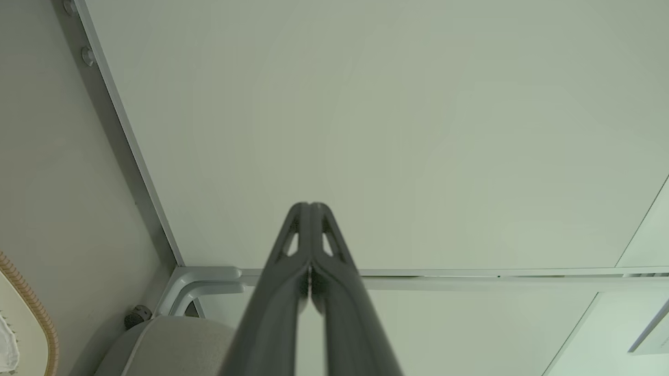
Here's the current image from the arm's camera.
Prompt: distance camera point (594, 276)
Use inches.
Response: Estimated at 31.9 in.

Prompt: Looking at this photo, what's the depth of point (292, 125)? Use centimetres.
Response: Roughly 60.1 cm from the viewpoint.

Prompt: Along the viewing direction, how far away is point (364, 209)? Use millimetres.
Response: Looks like 710 mm.

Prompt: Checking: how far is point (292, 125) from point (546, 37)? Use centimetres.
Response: About 41.4 cm apart.

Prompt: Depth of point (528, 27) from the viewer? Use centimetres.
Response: 52.0 cm, roughly.

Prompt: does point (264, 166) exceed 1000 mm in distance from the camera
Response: nope

